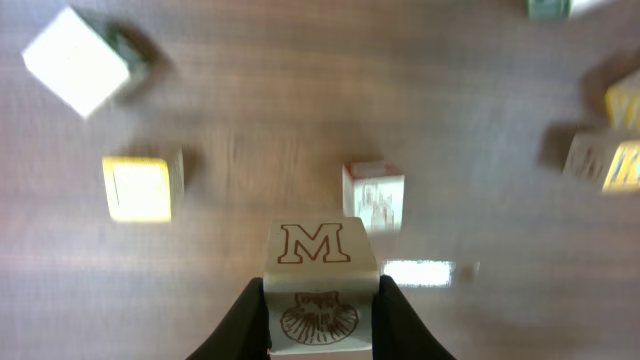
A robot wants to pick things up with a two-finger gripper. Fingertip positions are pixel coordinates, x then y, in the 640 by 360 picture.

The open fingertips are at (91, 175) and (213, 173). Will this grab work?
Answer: Yes

